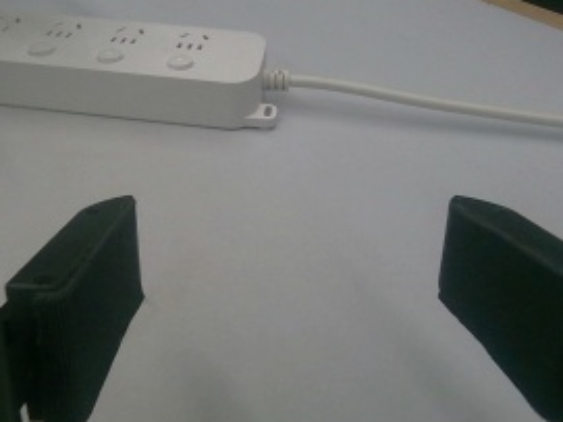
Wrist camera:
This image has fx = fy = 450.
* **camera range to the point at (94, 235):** 79 millimetres.
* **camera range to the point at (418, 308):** 187 millimetres.
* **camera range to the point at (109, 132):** 249 millimetres.
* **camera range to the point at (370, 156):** 255 millimetres.
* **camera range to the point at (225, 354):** 164 millimetres.
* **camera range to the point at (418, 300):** 191 millimetres.
